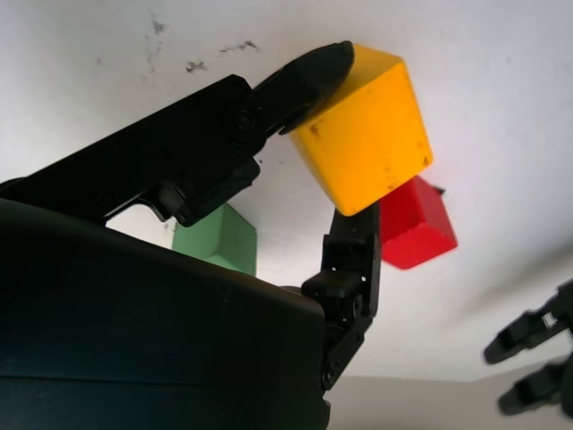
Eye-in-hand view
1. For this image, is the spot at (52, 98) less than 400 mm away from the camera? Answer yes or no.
yes
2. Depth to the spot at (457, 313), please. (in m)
about 0.504 m
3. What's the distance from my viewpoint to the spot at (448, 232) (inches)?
about 9.4 in
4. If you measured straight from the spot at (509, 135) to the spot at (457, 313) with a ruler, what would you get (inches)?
about 13.9 in
